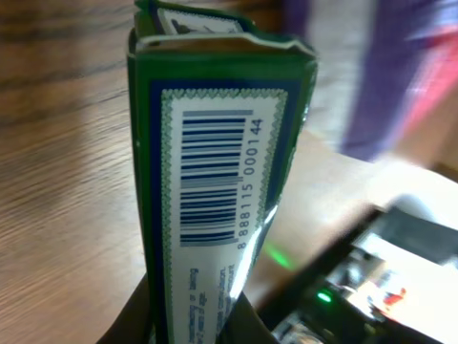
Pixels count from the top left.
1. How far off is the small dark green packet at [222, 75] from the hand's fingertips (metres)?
about 0.073 metres
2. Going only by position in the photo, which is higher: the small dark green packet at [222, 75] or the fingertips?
the small dark green packet at [222, 75]
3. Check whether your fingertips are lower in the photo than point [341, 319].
no
